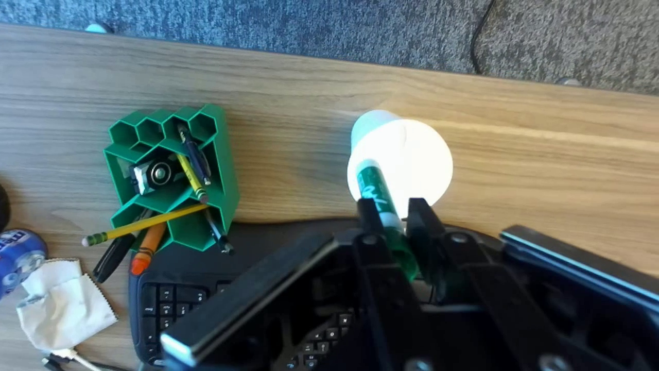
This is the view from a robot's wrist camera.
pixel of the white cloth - (x=65, y=303)
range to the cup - 31.4 cm
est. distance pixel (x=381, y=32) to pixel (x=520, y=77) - 43.8 cm
